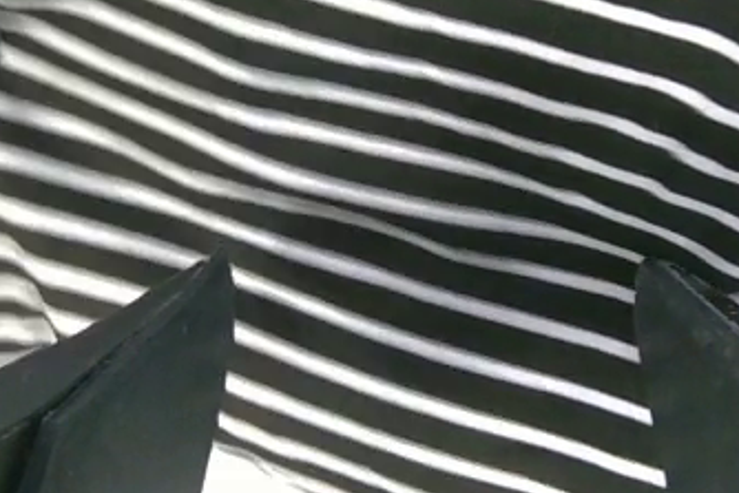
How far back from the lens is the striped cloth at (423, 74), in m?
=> 0.147 m
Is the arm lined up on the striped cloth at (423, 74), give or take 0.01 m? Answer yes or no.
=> No
